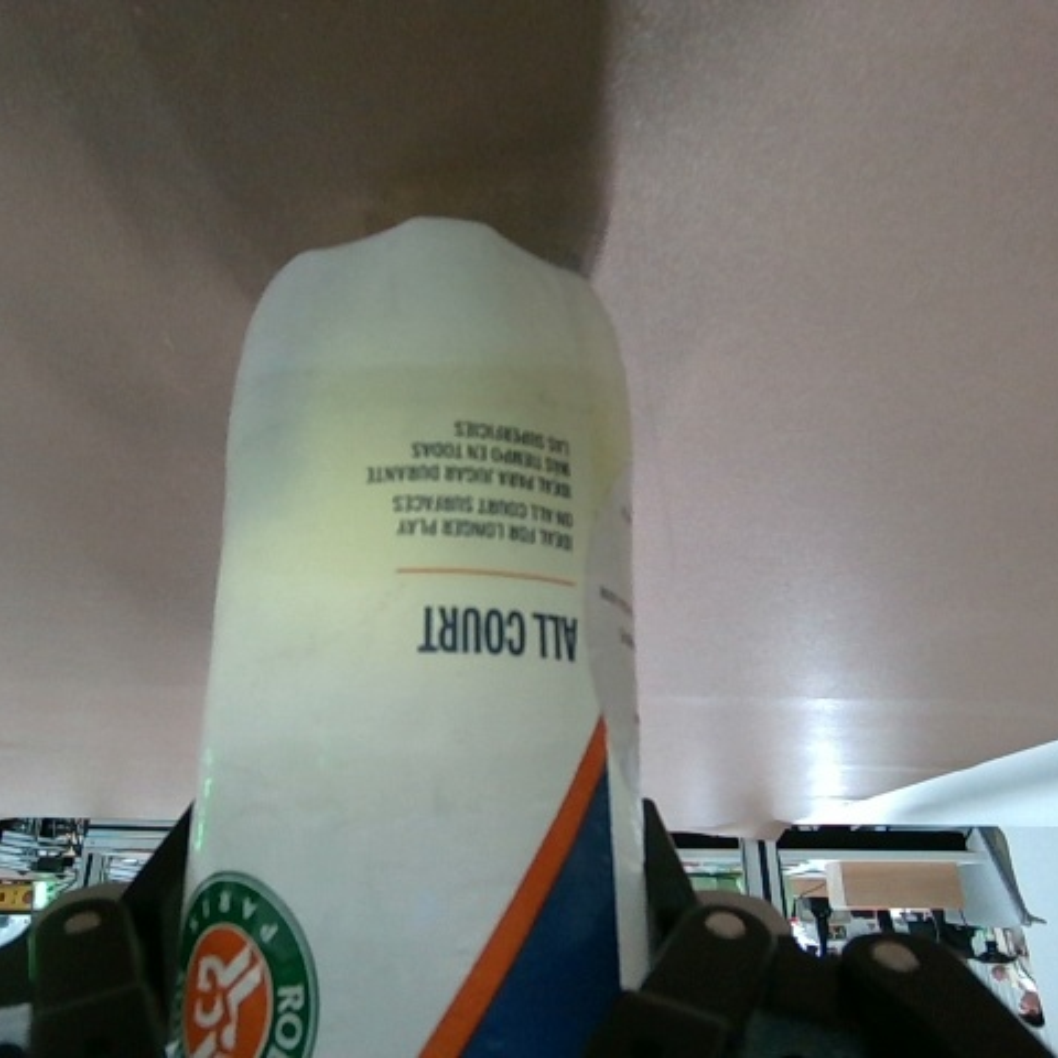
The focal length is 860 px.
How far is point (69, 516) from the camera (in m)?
0.277
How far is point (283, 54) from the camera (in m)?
0.128
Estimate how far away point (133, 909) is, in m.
0.118
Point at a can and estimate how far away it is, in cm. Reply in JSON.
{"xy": [415, 730], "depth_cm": 11.4}
